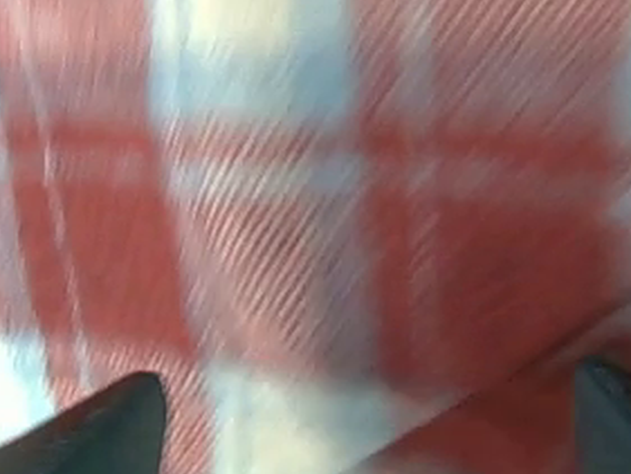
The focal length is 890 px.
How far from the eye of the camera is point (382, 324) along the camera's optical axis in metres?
0.167

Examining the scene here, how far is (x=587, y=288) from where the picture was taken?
14.4 cm

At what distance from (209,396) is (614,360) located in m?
0.091

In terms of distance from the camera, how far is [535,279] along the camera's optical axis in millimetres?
148

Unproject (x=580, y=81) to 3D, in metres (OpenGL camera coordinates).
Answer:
(0.041, 0.024, -0.133)

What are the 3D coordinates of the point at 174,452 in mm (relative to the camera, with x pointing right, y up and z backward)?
(-33, -51, -210)

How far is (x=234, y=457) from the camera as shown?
20.1 centimetres

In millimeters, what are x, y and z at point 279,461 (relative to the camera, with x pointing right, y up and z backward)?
(-8, -49, -194)

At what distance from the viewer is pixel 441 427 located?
0.554ft

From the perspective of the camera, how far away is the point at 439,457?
0.171m

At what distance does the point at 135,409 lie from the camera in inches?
5.30

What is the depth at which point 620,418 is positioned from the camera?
4.60 inches

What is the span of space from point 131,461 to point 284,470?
0.222 feet

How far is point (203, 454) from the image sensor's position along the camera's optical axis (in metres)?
0.206
